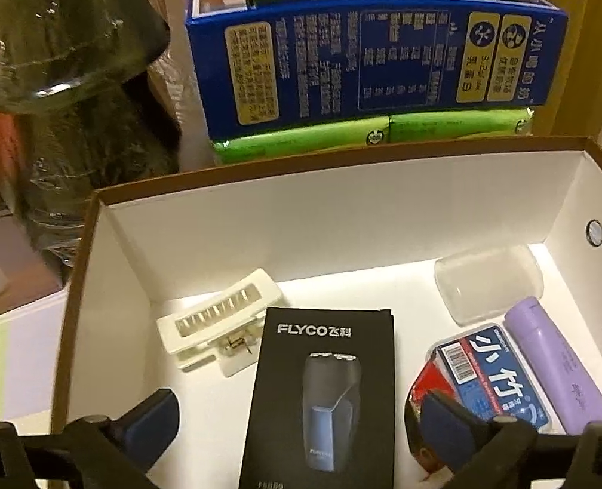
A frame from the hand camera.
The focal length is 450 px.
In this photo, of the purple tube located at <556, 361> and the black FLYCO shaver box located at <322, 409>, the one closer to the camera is the black FLYCO shaver box.
